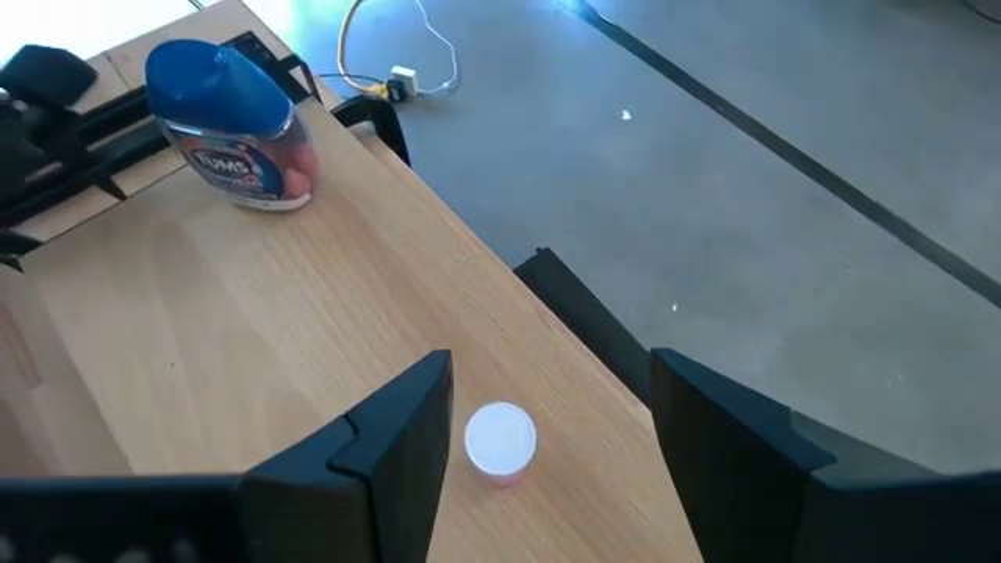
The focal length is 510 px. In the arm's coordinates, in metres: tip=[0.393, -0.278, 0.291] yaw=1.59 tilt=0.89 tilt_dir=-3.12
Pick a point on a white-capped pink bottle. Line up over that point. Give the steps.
White-capped pink bottle: at (501, 441)
Going straight down, the gripper lands at: (536, 482)
Offset right in the picture ≈ -0.015 m
Offset up in the picture ≈ 0.005 m
Picture right, in the arm's axes = (cos(yaw), sin(yaw)) = (cos(1.59), sin(1.59)) = (-0.019, 1.000)
Picture up, in the arm's axes = (-sin(yaw), cos(yaw)) = (-1.000, -0.019)
Move = offset right · picture right + offset up · picture up = -0.015 · (-0.019, 1.000) + 0.005 · (-1.000, -0.019) = (-0.005, -0.015) m
Target = tip + move = (0.393, -0.278) + (-0.005, -0.015) = (0.388, -0.293) m
Length of the move = √((-0.005)² + (-0.015)²) = 0.016 m
Lined up before moving (within 0.02 m)? 0.016 < 0.02, so yes
